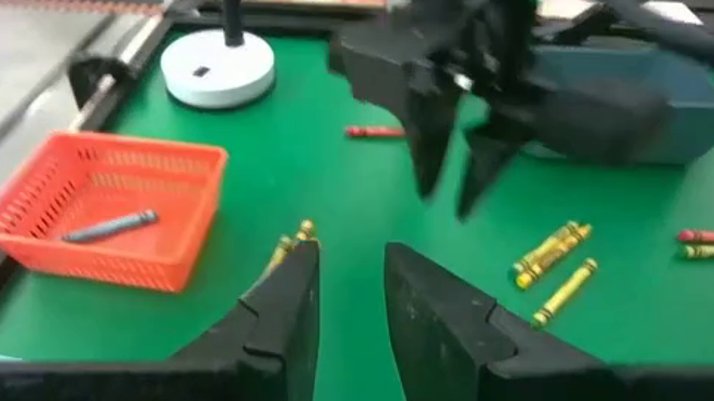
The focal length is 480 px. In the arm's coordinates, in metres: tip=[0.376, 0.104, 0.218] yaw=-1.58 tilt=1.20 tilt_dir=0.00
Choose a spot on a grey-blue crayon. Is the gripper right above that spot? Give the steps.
Grey-blue crayon: pixel (110, 225)
Spot straight below the gripper: below the picture
Error right in the picture ≈ -0.178 m
Error up in the picture ≈ 0.194 m
Picture right, in the arm's axes = (cos(yaw), sin(yaw)) = (cos(-1.58), sin(-1.58)) = (-0.009, -1.000)
Picture up, in the arm's axes = (-sin(yaw), cos(yaw)) = (1.000, -0.009)
Move = error right × picture right + error up × picture up = -0.178 × (-0.009, -1.000) + 0.194 × (1.000, -0.009) = (0.196, 0.176) m
Target = tip + move = (0.376, 0.104) + (0.196, 0.176) = (0.572, 0.280) m
Length of the move = √(0.196² + 0.176²) = 0.263 m
Lined up (within 0.02 m)? 0.263 ≥ 0.02, so no
